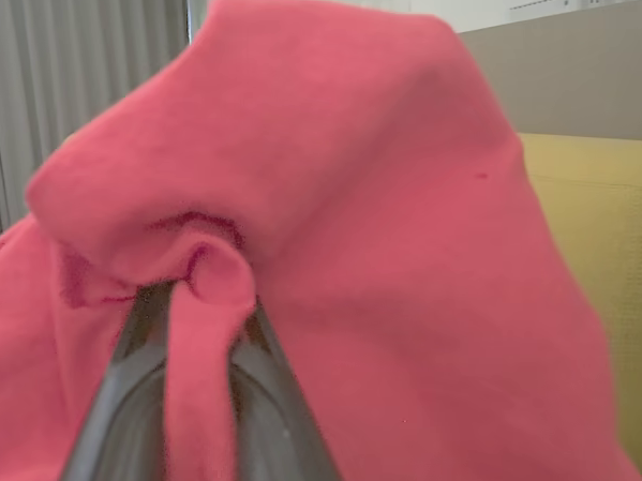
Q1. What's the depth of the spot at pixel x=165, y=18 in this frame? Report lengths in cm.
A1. It's roughly 336.9cm from the lens.

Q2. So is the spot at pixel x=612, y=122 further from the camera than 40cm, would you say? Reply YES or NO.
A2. YES

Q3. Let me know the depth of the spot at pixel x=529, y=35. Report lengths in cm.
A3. That's 113.2cm.

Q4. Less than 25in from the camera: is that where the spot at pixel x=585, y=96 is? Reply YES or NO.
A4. NO

